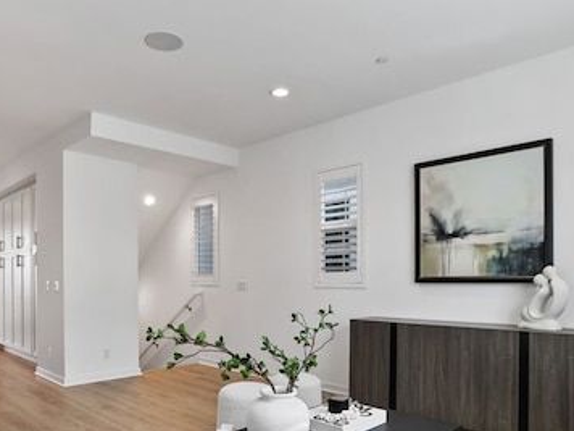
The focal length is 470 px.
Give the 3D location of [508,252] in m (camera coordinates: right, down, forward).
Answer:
(1.64, 0.30, 3.70)

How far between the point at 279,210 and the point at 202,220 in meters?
1.47

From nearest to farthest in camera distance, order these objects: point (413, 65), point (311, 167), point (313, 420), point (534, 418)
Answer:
point (313, 420), point (534, 418), point (413, 65), point (311, 167)

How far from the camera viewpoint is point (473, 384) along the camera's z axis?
3.39 metres

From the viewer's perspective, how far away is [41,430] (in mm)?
3198

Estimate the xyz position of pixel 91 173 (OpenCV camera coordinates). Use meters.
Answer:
(-2.16, -0.45, 5.02)

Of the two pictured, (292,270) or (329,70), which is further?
(292,270)

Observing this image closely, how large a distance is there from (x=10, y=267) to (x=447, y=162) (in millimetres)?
6086

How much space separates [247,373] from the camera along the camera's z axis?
178cm

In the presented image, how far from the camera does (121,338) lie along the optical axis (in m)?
5.13

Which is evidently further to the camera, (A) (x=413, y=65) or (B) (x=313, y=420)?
(A) (x=413, y=65)

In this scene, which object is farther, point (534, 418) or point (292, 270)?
point (292, 270)

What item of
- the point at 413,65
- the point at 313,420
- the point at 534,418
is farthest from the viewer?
the point at 413,65

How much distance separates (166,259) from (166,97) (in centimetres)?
325

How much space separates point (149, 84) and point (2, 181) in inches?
156

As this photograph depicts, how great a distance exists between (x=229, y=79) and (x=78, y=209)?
227cm

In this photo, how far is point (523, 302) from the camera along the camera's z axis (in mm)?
3612

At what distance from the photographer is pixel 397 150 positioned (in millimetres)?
4443

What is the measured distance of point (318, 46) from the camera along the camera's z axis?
3401mm

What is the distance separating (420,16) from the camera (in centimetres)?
311

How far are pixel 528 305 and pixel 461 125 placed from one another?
152 centimetres

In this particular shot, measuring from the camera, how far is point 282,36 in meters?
3.24

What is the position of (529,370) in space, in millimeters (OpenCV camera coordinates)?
(1576, 1028, 3176)
